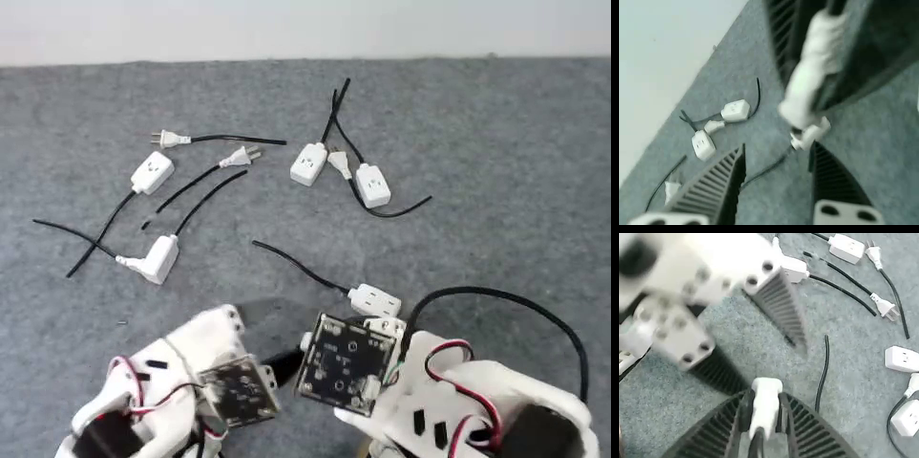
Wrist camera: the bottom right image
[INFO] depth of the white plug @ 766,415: 11.0 cm
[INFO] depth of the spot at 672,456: 8.2 cm
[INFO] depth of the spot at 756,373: 32.7 cm
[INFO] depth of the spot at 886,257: 46.3 cm
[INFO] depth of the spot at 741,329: 34.0 cm
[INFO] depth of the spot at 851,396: 35.3 cm
